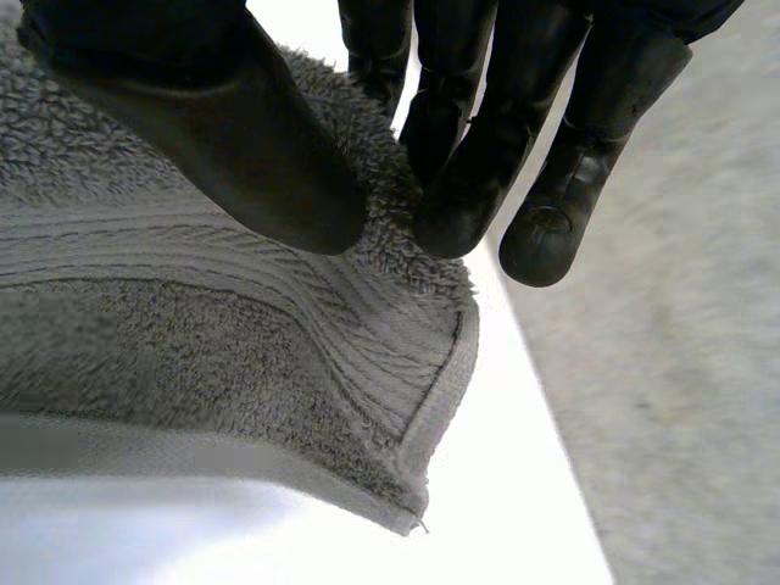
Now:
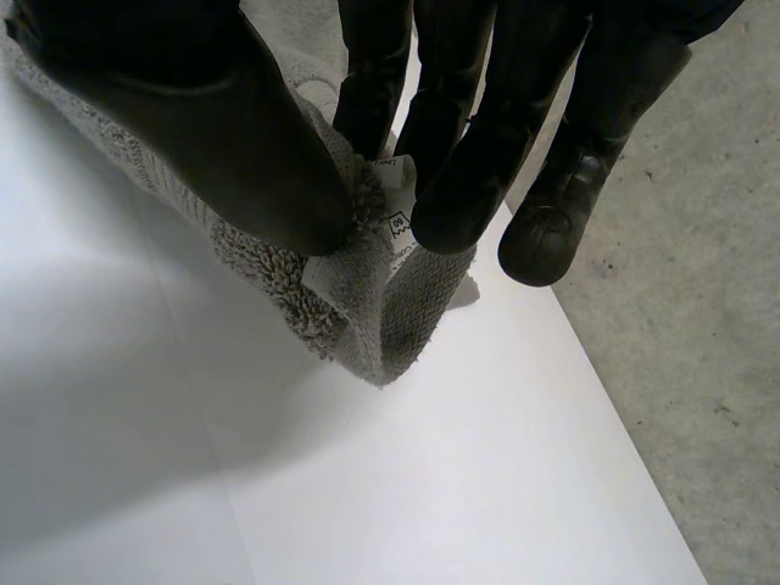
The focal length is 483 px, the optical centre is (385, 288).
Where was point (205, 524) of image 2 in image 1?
out of view
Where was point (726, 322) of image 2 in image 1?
[658, 319]
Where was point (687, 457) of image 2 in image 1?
[606, 449]
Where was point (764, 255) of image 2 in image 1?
[702, 253]
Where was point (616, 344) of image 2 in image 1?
[551, 330]
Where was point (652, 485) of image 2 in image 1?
[568, 472]
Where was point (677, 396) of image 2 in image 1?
[602, 388]
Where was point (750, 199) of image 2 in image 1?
[695, 193]
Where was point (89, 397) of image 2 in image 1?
out of view
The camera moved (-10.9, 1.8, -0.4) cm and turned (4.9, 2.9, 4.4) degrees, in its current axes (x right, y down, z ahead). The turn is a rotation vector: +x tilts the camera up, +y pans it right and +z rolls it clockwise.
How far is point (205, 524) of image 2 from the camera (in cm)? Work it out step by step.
In image 1: out of view, so can't triangulate
Depth ≈ 16.4 cm
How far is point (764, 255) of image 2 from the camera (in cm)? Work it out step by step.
In image 1: (702, 253)
Lens distortion: small
With the camera's turn undone = (702, 253) rotated by (-4.9, -2.9, -4.4) degrees = (665, 272)
Disparity in x = 665 − 764 = -99 px
Pixels from centre = 665 − 385 = 280 px
Depth = (focal length × move right − pixels from centre × move ahead) ÷ disparity = (483 × (-10.9) − 280 × (-0.4)) ÷ (-99) = (-5264.7 − (-112)) ÷ (-99) = -5152.7 ÷ (-99) = 52.0 cm
